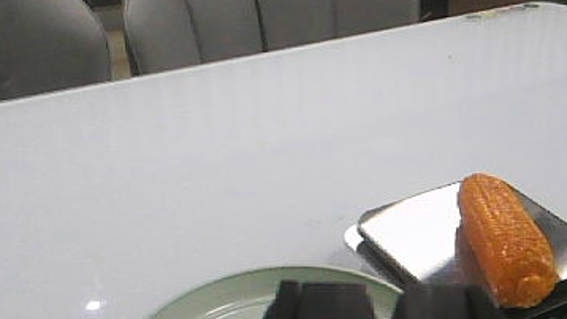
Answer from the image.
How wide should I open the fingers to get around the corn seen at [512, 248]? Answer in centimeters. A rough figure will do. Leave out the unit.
4
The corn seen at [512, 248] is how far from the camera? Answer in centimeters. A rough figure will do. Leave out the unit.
47
